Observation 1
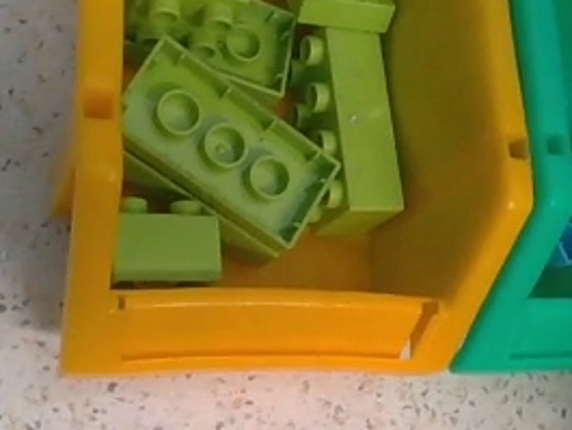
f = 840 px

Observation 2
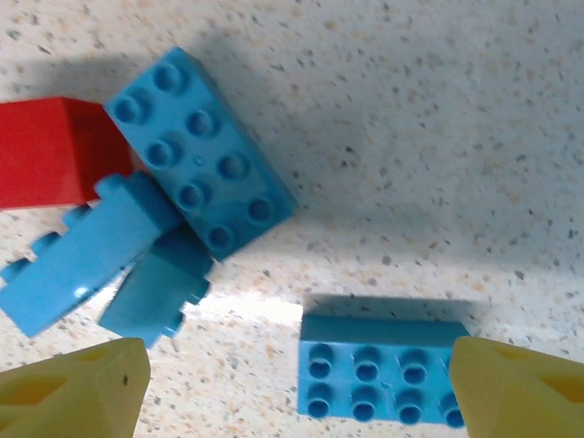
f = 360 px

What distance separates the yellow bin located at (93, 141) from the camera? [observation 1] 19.1 cm
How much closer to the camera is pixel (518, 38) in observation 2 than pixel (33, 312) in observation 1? 13.4 cm
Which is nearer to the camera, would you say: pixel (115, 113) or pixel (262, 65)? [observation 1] pixel (115, 113)
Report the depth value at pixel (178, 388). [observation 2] 15.6 cm
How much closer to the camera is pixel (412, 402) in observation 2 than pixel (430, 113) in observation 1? 13.9 cm
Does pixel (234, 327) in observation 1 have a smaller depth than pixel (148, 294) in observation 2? no
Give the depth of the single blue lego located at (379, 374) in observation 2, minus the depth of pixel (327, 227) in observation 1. -15.5 cm
